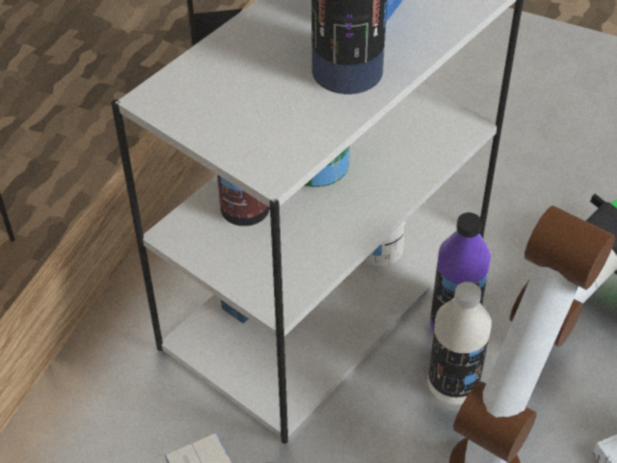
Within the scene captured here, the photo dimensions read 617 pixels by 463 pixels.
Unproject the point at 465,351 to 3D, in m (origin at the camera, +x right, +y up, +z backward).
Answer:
(0.188, -0.144, -1.363)

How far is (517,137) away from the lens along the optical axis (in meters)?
1.768

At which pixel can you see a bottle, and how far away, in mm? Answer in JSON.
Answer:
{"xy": [459, 345], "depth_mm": 1356}

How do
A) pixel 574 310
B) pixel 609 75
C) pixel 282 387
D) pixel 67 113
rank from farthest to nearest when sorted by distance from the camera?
pixel 67 113 > pixel 609 75 > pixel 574 310 > pixel 282 387

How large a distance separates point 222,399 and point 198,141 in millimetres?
443

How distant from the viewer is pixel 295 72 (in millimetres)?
1206

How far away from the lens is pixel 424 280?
1569 mm

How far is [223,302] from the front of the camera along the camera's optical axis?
1523mm

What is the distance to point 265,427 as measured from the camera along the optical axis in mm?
1431

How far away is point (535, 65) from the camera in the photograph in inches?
74.00

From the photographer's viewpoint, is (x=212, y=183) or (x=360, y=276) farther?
(x=360, y=276)

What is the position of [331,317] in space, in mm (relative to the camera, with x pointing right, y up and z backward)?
(31, -116, -1527)

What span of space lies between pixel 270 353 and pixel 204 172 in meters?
0.359

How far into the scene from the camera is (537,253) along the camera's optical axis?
117.7cm

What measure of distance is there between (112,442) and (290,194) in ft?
1.612

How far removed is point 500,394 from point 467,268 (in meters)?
0.207

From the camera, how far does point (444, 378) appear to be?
1416 mm

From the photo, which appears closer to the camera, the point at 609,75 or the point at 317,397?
the point at 317,397
